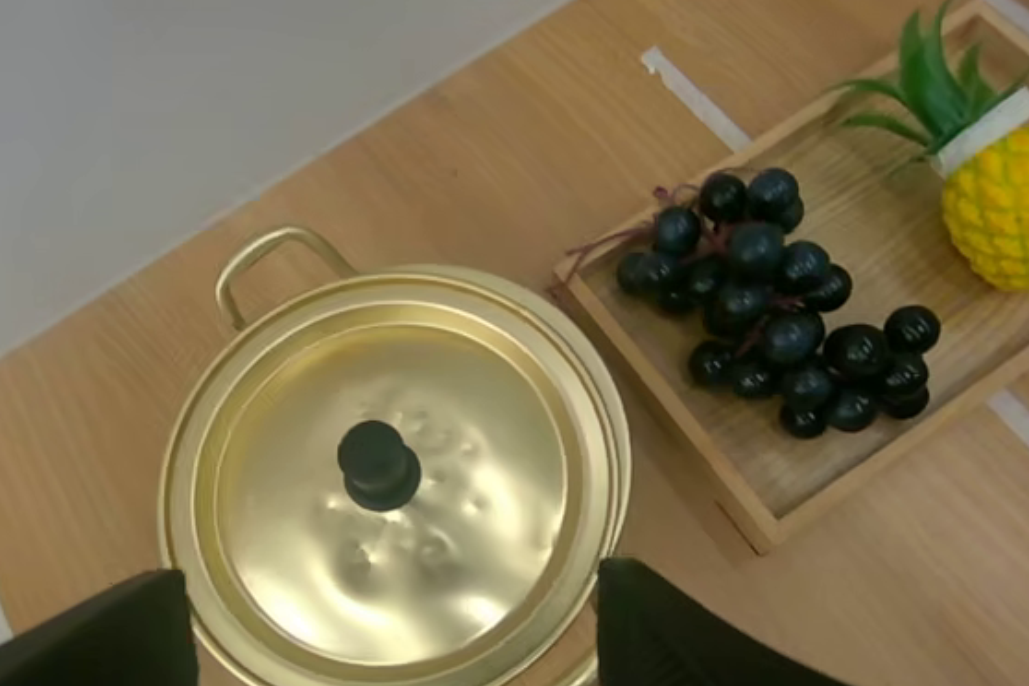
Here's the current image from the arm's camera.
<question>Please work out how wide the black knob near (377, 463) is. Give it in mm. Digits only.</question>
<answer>25</answer>
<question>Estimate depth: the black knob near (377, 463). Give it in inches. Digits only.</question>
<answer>10</answer>
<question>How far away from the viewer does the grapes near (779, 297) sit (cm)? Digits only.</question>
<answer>30</answer>
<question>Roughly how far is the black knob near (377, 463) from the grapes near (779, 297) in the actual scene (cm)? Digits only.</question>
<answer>18</answer>
